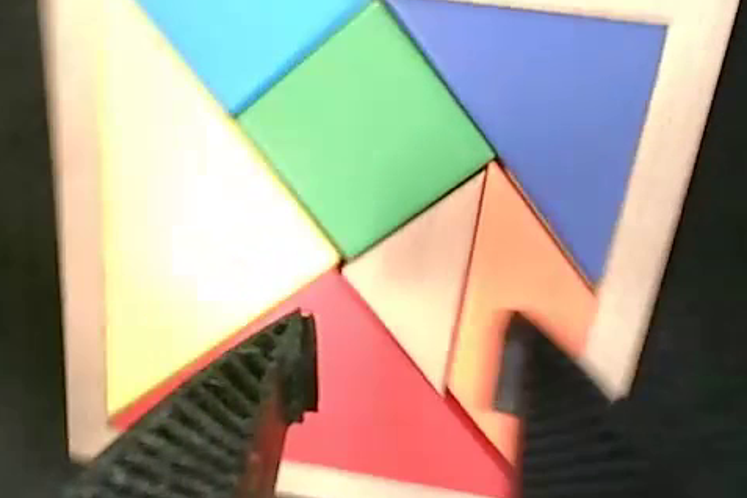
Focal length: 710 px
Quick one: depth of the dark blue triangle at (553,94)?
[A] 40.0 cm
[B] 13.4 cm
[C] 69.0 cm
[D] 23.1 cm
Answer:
B
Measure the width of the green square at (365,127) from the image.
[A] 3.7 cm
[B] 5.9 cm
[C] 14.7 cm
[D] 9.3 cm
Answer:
A
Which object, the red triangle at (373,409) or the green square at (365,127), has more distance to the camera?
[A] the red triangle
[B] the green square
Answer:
A
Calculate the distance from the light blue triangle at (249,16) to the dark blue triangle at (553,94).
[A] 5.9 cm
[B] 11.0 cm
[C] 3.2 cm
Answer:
A
